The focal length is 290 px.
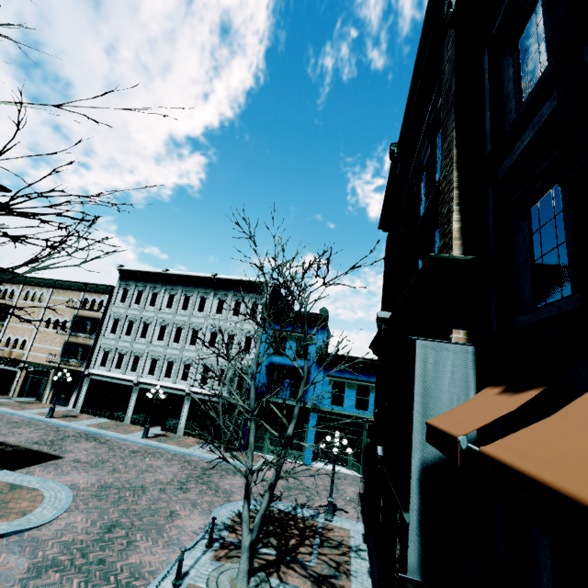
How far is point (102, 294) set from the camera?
2998 centimetres

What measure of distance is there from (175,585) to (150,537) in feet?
9.66

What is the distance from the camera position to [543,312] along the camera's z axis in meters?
3.25

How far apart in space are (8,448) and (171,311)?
44.8 feet

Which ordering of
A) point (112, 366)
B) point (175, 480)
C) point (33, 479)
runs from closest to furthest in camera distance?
point (33, 479), point (175, 480), point (112, 366)

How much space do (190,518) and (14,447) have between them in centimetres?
1211

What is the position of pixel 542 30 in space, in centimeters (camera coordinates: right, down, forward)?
(337, -357, 398)

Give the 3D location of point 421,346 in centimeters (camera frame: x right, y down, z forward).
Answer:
(183, 76, 424)

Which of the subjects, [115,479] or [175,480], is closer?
[115,479]

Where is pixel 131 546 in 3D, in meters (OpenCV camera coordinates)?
(-5.30, 8.25, 9.62)

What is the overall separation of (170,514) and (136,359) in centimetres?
1733

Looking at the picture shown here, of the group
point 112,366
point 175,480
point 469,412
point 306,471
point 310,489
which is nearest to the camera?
point 469,412

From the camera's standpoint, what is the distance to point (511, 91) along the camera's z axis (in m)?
4.72

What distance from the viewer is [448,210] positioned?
5.26 m

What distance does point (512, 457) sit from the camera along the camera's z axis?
1.78 m

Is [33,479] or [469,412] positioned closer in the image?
[469,412]

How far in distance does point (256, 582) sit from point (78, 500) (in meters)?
8.28

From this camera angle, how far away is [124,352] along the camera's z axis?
26609 millimetres

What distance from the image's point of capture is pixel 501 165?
14.8ft

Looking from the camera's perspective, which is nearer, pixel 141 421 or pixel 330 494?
pixel 330 494

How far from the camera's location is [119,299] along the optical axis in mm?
28344

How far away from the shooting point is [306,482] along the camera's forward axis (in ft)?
58.5

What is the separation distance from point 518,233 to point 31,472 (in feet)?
66.3
